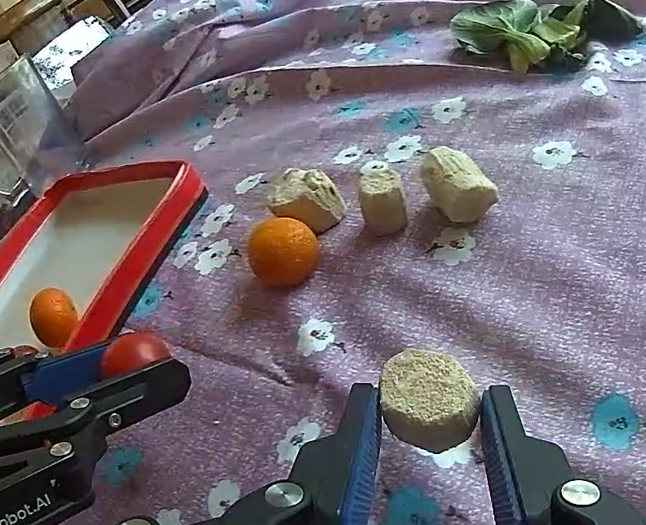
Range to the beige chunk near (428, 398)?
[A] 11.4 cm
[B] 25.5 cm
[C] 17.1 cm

A

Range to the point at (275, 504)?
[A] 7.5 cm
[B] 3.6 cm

A

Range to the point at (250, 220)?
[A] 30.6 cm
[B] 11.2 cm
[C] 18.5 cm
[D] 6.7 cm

A

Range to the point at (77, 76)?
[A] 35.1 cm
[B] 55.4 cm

B

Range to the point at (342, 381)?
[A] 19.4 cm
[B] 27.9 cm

A

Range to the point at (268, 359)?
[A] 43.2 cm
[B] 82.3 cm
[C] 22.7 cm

C

